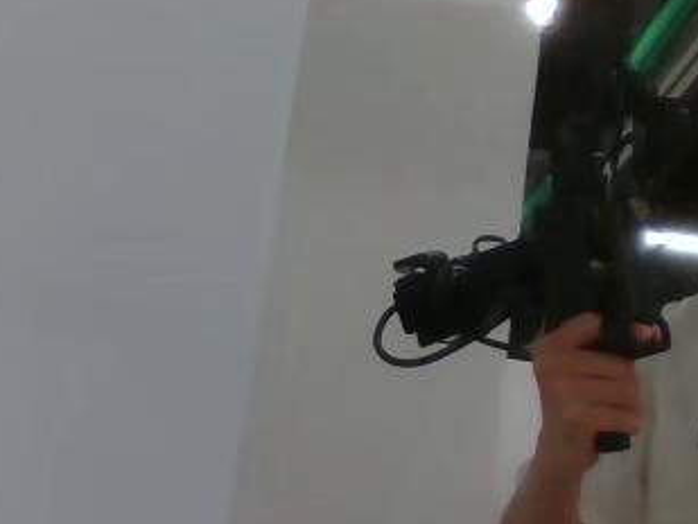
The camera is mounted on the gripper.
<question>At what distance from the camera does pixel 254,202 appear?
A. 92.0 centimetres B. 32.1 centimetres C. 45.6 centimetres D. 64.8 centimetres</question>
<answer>A</answer>
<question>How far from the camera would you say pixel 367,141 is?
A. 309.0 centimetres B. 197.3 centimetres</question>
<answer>B</answer>
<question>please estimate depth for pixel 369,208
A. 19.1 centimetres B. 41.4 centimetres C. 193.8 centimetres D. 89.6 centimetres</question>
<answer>C</answer>
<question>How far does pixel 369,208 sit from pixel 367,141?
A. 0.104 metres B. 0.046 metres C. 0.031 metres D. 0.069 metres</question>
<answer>A</answer>
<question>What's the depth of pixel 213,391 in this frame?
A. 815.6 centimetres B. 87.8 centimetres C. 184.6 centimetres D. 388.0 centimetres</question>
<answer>B</answer>
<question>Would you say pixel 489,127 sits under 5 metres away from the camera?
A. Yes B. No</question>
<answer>A</answer>
